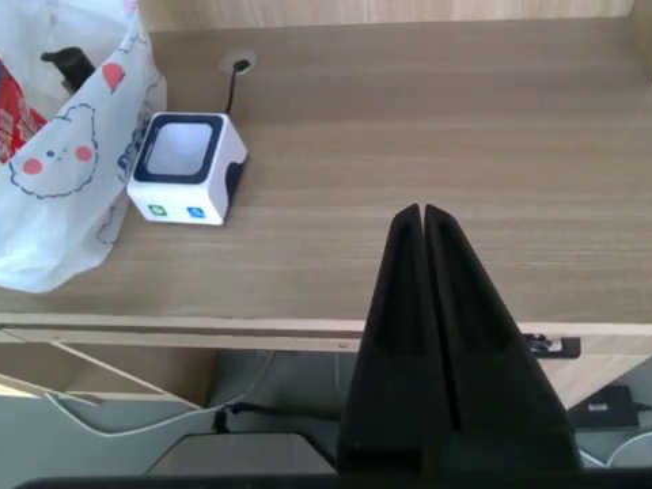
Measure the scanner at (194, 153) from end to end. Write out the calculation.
True span: about 12.9 cm
Edges: (169, 222), (209, 113)
Span in pixels = sqrt((209 - 169)^2 + (222 - 113)^2) = 116 px
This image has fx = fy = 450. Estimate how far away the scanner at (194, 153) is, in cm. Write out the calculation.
Depth = focal length * true span / span in pixels = 450 * 12.9 / 116 = 50.0 cm
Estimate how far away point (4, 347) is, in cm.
85.8
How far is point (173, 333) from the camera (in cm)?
53.0
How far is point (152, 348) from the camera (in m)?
0.906
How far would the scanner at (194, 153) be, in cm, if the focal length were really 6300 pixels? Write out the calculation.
Depth = focal length * true span / span in pixels = 6300 * 12.9 / 116 = 700.6 cm
